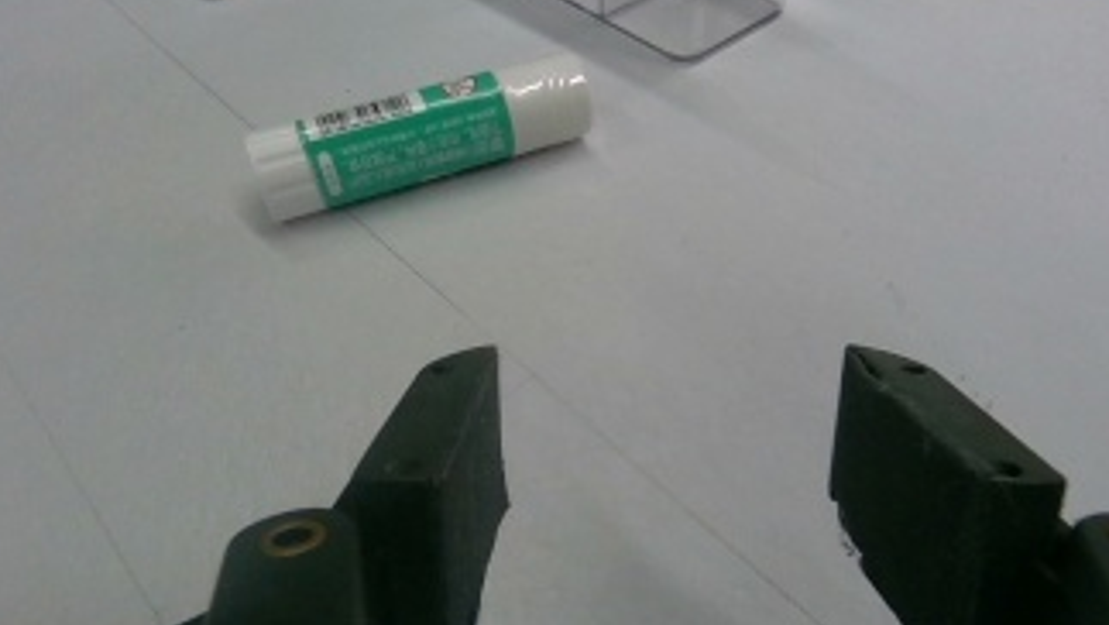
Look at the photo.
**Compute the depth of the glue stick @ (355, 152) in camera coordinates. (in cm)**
20.2 cm.

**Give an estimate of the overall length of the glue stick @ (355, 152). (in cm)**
9.5 cm.

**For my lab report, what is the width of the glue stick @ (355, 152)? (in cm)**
2.3 cm.

